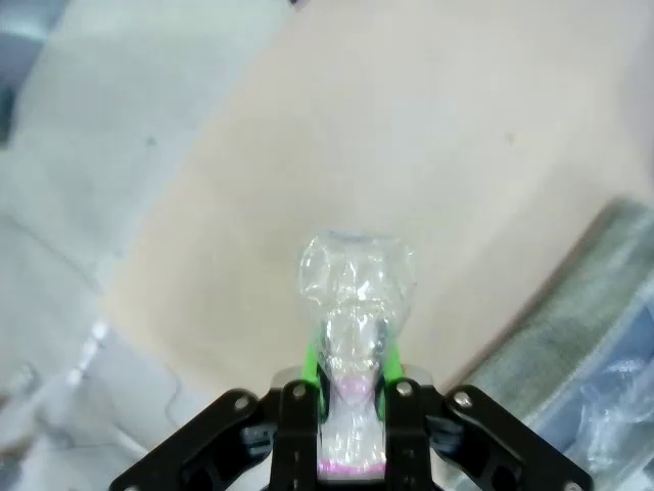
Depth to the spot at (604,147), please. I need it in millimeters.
About 233 millimeters.
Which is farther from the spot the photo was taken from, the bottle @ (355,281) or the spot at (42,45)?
It would be the spot at (42,45).
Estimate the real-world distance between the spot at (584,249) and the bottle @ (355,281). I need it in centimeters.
Estimated: 22.5 centimeters.
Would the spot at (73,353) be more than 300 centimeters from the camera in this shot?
no
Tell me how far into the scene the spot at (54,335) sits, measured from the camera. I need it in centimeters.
The depth is 133.4 centimeters.
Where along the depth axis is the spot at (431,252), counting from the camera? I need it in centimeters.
The camera is 26.0 centimeters from the spot at (431,252).
